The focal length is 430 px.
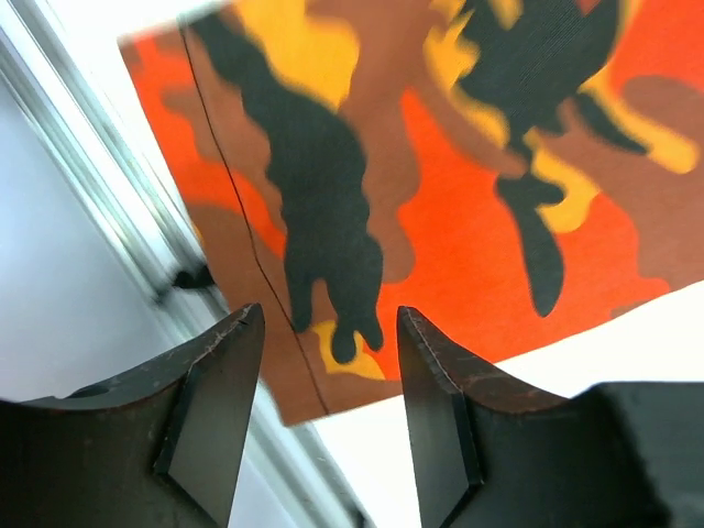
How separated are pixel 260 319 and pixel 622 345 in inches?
7.02

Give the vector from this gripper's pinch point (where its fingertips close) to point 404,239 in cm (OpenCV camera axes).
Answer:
(3.1, -2.9, 3.8)

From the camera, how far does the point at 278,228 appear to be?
0.188 m

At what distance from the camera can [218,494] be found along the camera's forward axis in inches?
4.00

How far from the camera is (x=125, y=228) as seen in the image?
20.4 centimetres

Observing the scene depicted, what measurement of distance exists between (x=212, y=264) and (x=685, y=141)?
0.203 metres

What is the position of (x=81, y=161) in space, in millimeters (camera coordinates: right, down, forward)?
(-118, -48, 193)

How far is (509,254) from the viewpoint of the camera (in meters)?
0.188

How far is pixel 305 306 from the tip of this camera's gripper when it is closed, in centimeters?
5.1

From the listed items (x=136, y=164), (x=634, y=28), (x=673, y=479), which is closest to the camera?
(x=673, y=479)

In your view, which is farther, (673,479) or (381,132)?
(381,132)

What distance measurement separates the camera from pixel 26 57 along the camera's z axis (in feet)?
0.596

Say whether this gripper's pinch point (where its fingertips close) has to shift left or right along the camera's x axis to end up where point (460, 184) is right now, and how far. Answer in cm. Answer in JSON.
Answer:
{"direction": "right", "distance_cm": 5.4}

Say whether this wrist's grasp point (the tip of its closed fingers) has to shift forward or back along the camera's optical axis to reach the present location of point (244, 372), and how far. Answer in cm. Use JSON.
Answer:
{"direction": "back", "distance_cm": 2.4}

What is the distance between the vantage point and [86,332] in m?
0.191

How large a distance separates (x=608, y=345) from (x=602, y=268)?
4.5 cm

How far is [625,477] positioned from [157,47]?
19.3cm

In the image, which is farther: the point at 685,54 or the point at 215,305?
the point at 215,305

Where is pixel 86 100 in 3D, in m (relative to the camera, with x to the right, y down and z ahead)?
(-0.111, -0.072, 0.184)

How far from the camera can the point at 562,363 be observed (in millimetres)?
213

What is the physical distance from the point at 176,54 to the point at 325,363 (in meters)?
0.147

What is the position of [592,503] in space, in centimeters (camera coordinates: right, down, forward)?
(2.1, 2.0, 3.7)

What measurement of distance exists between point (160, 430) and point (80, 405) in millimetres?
13

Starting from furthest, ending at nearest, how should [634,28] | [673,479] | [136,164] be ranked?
[136,164] > [634,28] > [673,479]

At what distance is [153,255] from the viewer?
0.683ft

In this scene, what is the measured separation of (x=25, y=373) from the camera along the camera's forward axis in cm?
16.5

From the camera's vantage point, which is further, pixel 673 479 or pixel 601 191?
pixel 601 191
